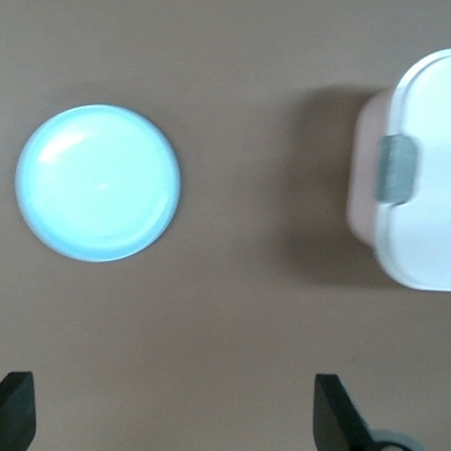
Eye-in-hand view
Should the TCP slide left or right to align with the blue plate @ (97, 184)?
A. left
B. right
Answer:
A
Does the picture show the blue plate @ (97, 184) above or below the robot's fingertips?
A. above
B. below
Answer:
A
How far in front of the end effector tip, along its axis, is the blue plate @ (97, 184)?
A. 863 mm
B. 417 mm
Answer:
B
